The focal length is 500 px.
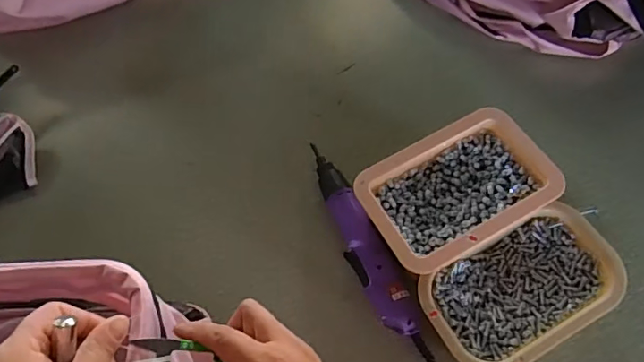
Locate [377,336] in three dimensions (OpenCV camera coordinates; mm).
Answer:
(65, 181, 579)

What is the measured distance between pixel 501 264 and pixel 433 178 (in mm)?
124

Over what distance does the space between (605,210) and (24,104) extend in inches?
36.20

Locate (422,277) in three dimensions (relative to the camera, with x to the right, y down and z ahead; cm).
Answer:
(10.6, 10.1, 52.0)

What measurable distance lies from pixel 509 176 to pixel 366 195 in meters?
0.167

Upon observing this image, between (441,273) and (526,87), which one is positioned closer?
(441,273)

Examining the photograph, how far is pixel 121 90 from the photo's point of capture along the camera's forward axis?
2.979 ft

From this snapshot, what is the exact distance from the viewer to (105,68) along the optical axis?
88.5cm

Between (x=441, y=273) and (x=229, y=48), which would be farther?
(x=229, y=48)

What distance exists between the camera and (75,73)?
88.2 cm

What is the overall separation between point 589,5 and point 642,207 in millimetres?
276

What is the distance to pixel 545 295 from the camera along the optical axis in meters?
0.534

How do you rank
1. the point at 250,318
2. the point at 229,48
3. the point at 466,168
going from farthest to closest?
the point at 229,48
the point at 466,168
the point at 250,318

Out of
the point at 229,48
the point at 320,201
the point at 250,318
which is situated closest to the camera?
the point at 250,318

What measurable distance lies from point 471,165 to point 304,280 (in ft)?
0.812

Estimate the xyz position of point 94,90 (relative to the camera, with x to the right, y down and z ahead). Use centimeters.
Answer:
(-41.2, -16.4, 89.7)

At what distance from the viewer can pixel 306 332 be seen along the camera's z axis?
1.936ft

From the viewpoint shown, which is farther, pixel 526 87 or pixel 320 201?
pixel 526 87

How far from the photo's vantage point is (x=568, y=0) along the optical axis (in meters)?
0.682

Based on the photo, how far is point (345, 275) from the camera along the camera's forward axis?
0.616 metres

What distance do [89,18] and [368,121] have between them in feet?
1.670

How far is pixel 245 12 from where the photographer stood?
3.199 ft

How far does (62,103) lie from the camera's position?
867 millimetres
